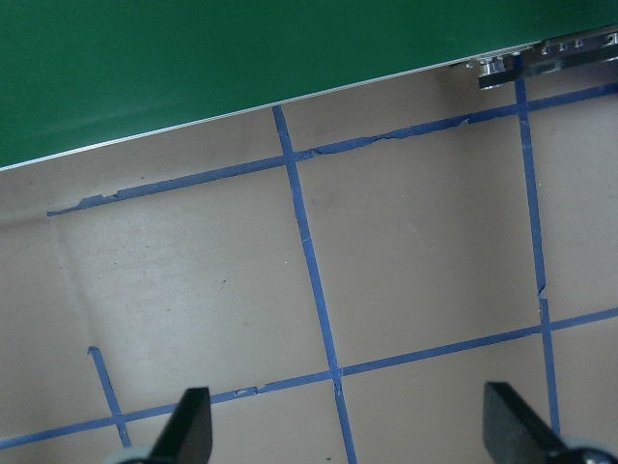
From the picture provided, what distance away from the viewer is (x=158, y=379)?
489 millimetres

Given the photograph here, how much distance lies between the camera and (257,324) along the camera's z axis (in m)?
0.481

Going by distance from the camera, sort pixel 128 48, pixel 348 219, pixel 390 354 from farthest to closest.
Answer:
1. pixel 390 354
2. pixel 348 219
3. pixel 128 48

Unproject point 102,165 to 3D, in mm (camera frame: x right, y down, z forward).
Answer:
(-205, -65, 442)

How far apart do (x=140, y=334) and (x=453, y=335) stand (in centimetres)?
33.8

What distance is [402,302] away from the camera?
19.00 inches

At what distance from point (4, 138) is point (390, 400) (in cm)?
45.4

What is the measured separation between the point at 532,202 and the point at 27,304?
53.6 centimetres

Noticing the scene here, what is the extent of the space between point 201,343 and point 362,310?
0.177 m

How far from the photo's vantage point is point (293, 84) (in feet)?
1.189

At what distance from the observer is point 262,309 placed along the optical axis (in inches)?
18.83

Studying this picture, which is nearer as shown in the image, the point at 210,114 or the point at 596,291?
the point at 210,114

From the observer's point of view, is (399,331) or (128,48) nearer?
(128,48)

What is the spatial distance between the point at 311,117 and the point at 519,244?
0.255m

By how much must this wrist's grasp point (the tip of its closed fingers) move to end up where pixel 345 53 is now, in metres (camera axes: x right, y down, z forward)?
(0.016, -0.201, 0.200)

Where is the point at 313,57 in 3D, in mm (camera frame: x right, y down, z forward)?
(2, -140, 360)

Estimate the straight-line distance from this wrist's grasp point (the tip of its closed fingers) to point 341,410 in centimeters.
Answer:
37.4

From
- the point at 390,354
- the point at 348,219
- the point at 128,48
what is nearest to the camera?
the point at 128,48

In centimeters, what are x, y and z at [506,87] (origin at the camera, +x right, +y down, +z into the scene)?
(19.3, -14.3, 44.3)

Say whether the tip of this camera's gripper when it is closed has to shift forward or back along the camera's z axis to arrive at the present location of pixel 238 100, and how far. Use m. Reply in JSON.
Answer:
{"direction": "forward", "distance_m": 0.203}

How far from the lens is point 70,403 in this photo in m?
0.490

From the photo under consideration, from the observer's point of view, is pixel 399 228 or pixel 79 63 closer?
pixel 79 63

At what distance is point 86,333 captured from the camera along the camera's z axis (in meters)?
0.475

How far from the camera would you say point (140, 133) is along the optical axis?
366 mm

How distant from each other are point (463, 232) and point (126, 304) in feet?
1.181

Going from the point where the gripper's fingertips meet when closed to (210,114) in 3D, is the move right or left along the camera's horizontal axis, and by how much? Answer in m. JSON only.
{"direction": "left", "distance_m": 0.093}

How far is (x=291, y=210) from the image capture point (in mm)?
458
